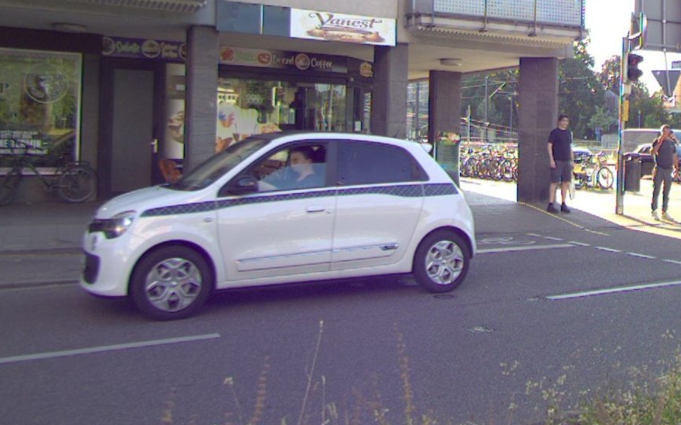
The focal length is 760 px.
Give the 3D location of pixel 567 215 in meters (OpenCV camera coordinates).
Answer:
(4.22, 0.10, 13.81)

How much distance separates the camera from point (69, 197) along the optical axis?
1553 centimetres

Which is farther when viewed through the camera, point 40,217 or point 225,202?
point 40,217

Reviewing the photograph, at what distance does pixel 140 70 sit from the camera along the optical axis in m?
15.9

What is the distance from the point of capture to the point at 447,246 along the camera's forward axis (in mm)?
7668

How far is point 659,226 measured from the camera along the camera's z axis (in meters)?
12.2

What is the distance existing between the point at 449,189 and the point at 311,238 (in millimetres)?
1437

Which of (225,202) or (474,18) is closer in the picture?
(225,202)

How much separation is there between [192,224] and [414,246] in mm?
2044

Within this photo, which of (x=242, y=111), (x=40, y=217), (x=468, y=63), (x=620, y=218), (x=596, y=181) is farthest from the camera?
(x=596, y=181)

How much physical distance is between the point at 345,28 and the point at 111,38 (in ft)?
15.4

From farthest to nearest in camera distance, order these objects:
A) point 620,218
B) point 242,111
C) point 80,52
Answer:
point 242,111, point 80,52, point 620,218

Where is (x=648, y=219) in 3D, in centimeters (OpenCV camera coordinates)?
(568, 19, 1345)

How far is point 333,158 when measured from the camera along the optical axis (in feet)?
25.1

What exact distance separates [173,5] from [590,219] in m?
8.08

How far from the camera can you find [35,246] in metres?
10.4

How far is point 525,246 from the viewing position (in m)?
10.1

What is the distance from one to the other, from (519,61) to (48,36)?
921 centimetres

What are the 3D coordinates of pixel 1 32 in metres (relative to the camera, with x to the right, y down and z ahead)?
(-5.96, -3.17, 15.08)

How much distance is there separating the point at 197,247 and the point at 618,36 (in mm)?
10753

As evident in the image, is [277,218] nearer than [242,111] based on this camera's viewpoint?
Yes

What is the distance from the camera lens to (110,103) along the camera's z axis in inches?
624

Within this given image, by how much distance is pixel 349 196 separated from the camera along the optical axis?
23.7 feet
